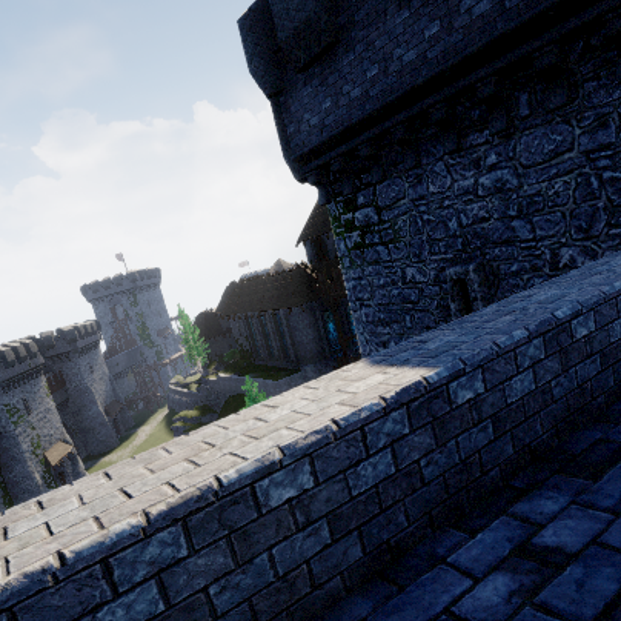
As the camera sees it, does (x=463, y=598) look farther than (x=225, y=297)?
No

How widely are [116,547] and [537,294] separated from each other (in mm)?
4445

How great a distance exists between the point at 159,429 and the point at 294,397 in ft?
229

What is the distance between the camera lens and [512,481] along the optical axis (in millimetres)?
3578

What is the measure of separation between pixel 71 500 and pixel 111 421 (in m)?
72.7

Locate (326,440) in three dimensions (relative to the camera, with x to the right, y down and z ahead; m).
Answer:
(0.09, 0.73, 2.68)

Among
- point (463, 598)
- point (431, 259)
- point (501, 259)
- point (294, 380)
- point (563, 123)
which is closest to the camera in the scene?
point (463, 598)

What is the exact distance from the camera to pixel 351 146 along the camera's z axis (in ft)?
37.9

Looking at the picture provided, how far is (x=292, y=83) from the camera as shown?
12.5m

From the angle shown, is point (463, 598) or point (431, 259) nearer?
point (463, 598)

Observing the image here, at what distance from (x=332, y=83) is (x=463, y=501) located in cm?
1018

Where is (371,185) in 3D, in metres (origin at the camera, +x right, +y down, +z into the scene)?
(1.35, -2.78, 11.91)

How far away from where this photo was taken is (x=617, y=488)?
320 cm

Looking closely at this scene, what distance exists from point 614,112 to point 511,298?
446 cm

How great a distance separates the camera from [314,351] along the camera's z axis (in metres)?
47.7

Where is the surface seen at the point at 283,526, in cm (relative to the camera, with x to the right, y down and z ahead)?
(-14, 115, 248)

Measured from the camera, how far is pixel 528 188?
9.03 meters

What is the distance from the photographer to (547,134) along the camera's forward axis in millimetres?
8592

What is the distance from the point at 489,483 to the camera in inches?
136

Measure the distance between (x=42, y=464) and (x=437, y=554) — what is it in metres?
53.8

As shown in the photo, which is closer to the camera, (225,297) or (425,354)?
(425,354)

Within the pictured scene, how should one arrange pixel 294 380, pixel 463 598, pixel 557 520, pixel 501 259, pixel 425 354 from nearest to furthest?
pixel 463 598 < pixel 557 520 < pixel 425 354 < pixel 501 259 < pixel 294 380

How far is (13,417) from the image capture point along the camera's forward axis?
44345 millimetres
